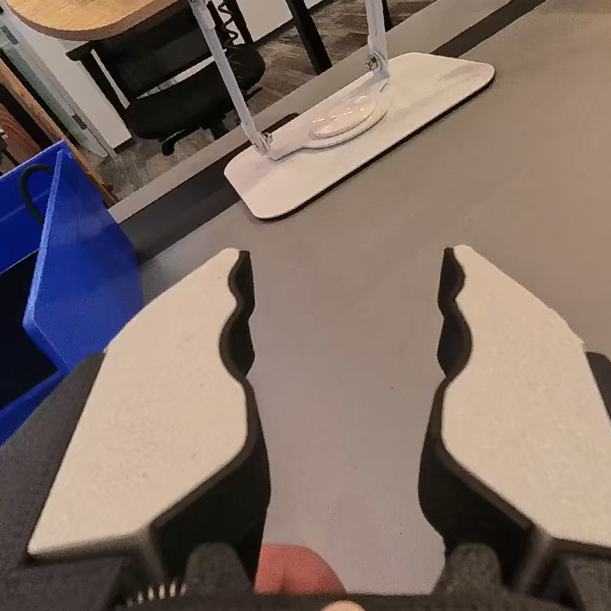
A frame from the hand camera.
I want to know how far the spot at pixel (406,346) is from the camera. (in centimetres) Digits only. 23.6
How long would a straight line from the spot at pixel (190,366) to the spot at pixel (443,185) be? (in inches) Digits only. 10.5
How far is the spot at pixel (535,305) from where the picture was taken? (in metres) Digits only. 0.098
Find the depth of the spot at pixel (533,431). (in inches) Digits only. 2.9
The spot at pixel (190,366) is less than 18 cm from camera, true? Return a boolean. True
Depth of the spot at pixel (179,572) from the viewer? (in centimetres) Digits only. 6.9
